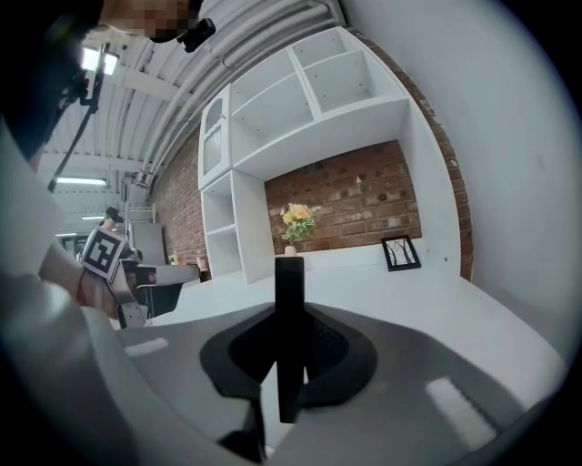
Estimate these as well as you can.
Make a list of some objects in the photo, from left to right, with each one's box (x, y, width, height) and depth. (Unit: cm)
white shelf cabinet: [201, 170, 74, 113], 53.7 cm
yellow flower bouquet: [281, 203, 40, 42], 50.6 cm
pink vase: [285, 246, 12, 11], 57.5 cm
black picture frame: [381, 235, 40, 36], 35.8 cm

